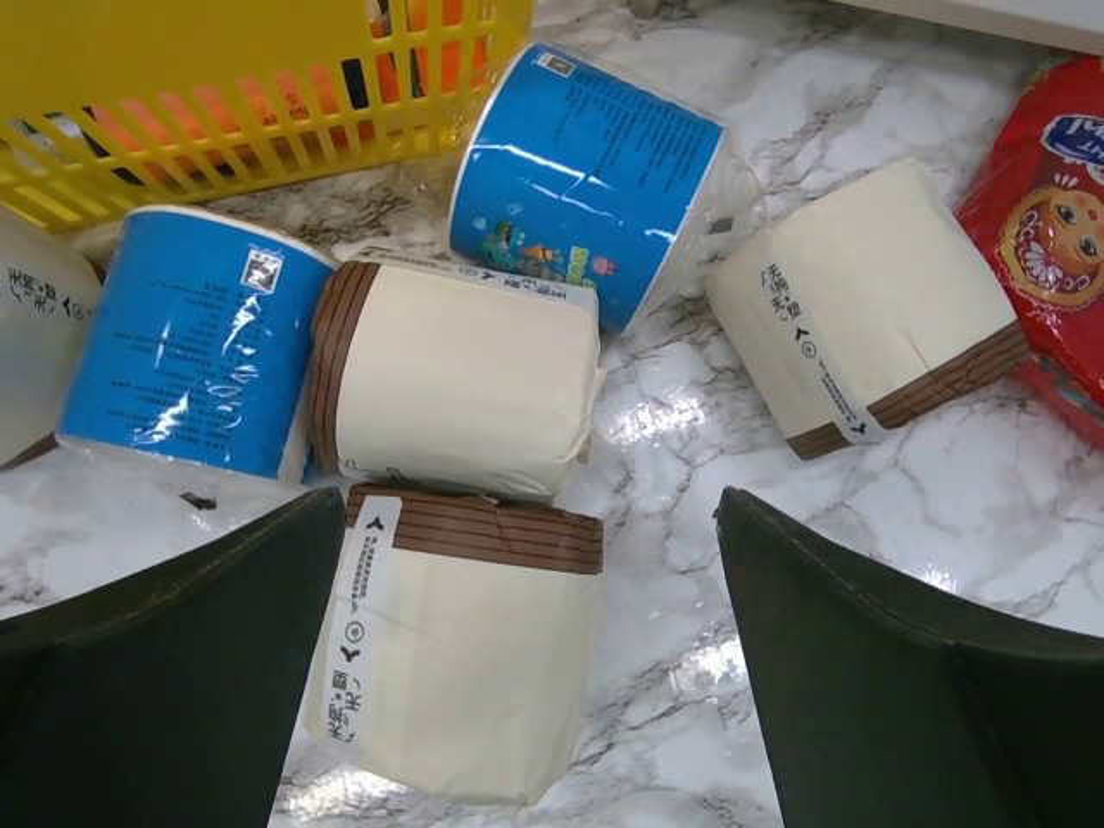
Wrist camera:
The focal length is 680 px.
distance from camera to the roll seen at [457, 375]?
27 cm
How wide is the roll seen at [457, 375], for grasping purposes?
11 cm
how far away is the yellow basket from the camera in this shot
28 cm
